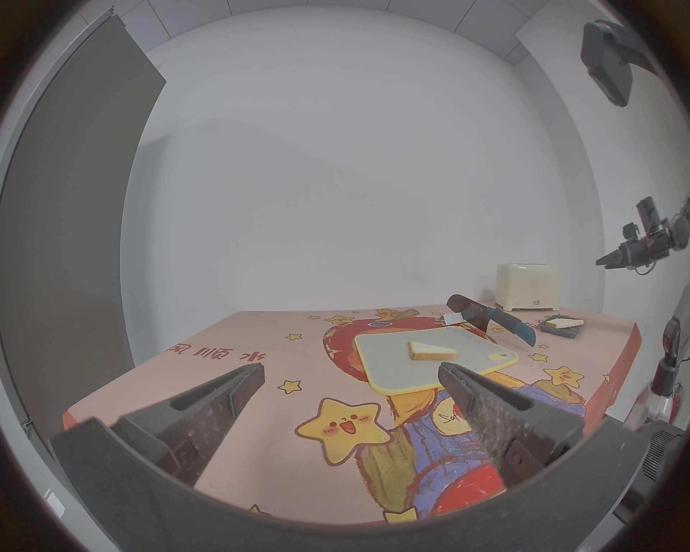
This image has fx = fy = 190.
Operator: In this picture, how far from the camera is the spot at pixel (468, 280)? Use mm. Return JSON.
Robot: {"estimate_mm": 705}
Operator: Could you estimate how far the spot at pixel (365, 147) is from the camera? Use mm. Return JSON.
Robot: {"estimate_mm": 631}
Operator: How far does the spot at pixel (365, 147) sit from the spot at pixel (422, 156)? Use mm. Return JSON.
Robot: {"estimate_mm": 241}
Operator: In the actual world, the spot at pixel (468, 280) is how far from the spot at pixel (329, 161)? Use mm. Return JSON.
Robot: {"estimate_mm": 720}
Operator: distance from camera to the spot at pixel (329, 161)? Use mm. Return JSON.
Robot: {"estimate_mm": 619}
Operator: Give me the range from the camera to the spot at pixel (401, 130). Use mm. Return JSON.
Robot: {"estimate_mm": 644}
